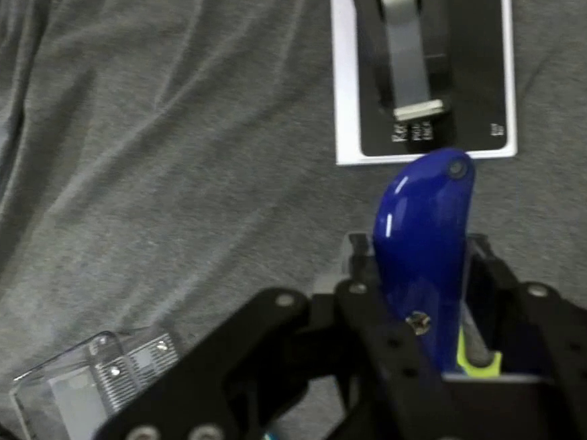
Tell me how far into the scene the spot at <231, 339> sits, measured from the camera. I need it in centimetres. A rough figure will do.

10

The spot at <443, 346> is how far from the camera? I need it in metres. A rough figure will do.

0.16

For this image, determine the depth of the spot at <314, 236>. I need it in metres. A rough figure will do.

0.38

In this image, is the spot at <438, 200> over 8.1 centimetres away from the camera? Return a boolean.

true

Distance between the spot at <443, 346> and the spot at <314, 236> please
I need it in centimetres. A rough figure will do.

22

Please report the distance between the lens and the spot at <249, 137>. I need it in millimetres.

397

